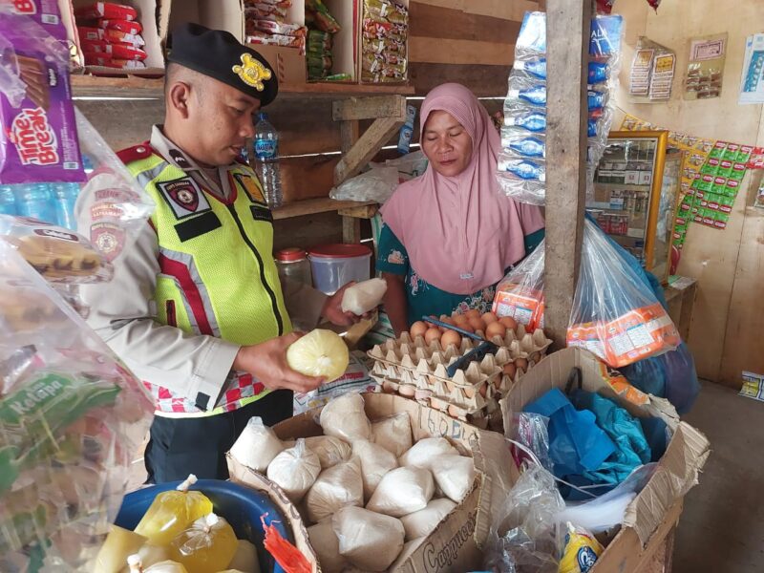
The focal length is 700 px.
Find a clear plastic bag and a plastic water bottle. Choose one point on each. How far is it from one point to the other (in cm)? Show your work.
Clear plastic bag: at (615, 307), depth ≈ 152.4 cm
Plastic water bottle: at (268, 159), depth ≈ 232.9 cm
Offset in the image plane ≈ 99.4 cm
Depth offset = 232.9 - 152.4 = 80.5 cm
Total distance = √(offset in the image plane² + depth offset²) = √(99.4² + 80.5²) = 127.9 cm
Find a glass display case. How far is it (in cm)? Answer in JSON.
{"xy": [638, 196], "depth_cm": 276.0}
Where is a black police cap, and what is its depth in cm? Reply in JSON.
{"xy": [224, 60], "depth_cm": 144.5}
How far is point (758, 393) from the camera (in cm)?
344.5
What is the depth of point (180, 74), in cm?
146.7
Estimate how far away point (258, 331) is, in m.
1.567
